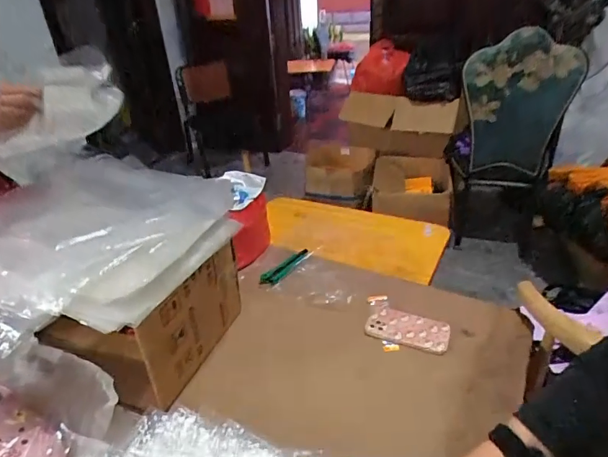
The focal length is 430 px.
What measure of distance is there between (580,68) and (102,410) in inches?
70.10

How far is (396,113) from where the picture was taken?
2131 millimetres

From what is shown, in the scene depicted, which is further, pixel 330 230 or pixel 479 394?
pixel 330 230

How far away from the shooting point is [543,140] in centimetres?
168.9

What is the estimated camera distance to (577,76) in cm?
152.2

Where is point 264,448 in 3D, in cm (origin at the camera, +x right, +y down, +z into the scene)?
(-5.8, 32.3, 62.8)

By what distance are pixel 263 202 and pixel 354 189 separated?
106.0cm

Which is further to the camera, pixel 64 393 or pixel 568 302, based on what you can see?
pixel 568 302

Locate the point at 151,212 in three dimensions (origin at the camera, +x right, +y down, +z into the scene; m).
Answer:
(-0.237, -0.024, 0.662)

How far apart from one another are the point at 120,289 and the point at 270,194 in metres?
1.441

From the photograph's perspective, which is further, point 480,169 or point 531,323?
point 480,169

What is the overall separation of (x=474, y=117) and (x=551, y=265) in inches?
28.89

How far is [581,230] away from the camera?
151.8cm

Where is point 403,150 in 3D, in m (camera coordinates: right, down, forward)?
(0.529, -0.414, 2.275)

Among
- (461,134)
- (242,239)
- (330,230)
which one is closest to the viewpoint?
(242,239)

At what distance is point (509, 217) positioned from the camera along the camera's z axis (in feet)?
6.118

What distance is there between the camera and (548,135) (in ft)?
5.448

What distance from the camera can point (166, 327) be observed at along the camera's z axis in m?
0.685

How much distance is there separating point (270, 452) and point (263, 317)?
31.9cm

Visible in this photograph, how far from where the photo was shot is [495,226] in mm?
1877

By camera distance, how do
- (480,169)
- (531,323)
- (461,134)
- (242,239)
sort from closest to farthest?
(531,323) → (242,239) → (480,169) → (461,134)

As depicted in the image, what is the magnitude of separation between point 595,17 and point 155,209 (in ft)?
6.819

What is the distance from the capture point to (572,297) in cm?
105.6
